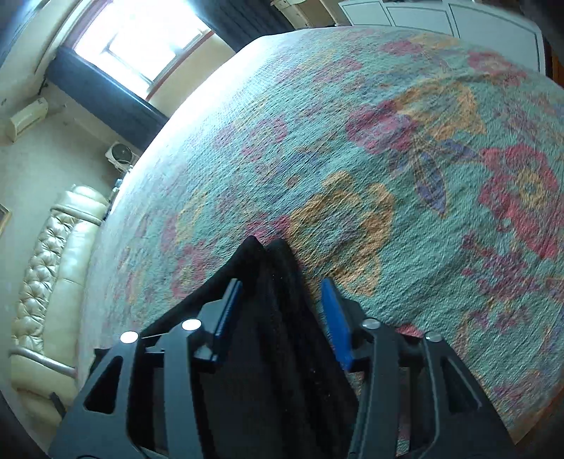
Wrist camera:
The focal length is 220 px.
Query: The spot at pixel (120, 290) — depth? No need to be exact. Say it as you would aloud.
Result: fifteen inches
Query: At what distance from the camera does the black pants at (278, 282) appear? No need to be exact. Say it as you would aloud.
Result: six inches
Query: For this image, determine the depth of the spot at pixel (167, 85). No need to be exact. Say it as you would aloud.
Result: eighty-eight inches
